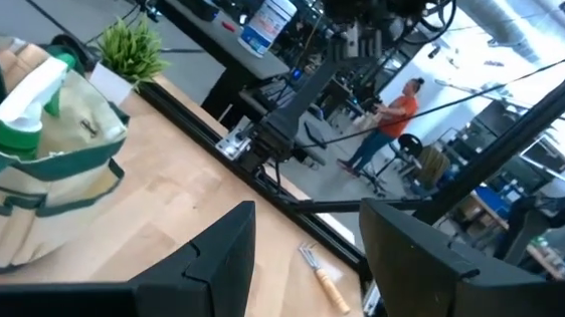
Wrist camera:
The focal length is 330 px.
Looking at this photo, what's the depth of pixel column 421, row 202, in feet? A rough figure will do.
2
Seen from the camera, which is farther off, the green spray bottle seen at column 20, row 110 or pixel column 45, row 29?
pixel column 45, row 29
Looking at this photo, what's the depth of pixel column 465, row 70, in feet? A rough figure will do.
16
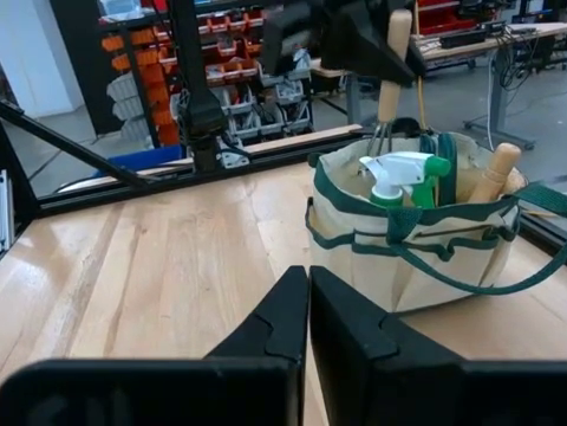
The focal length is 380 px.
Looking at this photo, what's the depth of the wooden handle seen at column 495, row 172, in feet? A rough figure will do.
1
Seen from the camera, which is farther off, the green spray bottle seen at column 406, row 178 or pixel column 273, row 120?
pixel column 273, row 120
Looking at this photo, what's the depth of pixel column 551, row 344, in feet? A rough figure will do.
1
